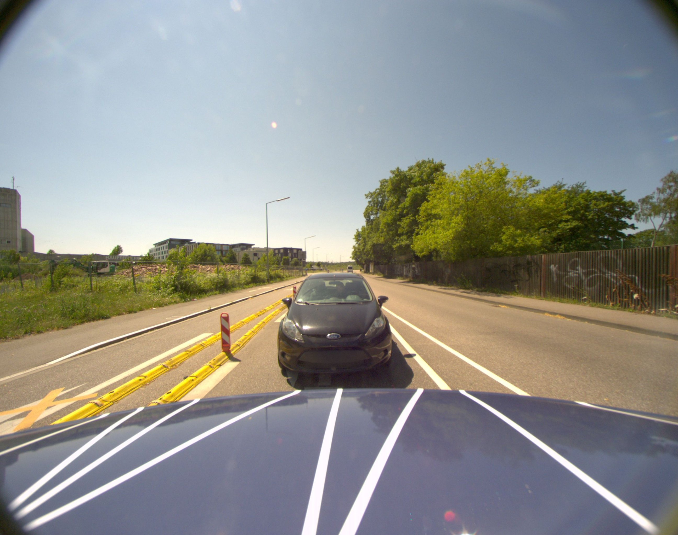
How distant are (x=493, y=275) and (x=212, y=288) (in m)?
17.0

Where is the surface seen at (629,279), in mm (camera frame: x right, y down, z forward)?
(9529, 307, 7856)

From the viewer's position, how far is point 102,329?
6.80 metres

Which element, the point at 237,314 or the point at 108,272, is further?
the point at 108,272

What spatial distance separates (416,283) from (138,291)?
2061 cm

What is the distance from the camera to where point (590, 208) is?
43866mm

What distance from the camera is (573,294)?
31.5ft

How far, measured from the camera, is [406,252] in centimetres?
2768

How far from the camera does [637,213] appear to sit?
158 ft

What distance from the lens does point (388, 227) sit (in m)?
25.9

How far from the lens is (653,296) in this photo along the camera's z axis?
7.27 m

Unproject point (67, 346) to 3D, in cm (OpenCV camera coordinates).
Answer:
(-613, 171, 536)

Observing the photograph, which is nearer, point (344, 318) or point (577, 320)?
point (344, 318)

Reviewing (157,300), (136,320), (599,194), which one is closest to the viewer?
(136,320)

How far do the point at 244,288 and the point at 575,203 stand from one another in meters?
60.8

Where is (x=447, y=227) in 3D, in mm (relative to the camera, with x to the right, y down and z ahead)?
(6790, -2729, 15111)

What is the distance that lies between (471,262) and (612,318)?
29.7ft

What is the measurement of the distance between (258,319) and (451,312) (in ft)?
23.0

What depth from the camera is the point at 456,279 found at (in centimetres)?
1652

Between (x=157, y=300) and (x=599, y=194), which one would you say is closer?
(x=157, y=300)

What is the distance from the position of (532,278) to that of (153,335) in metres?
15.2

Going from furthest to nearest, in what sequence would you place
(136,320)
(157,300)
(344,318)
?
(157,300) > (136,320) > (344,318)

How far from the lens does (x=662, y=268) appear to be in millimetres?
7095
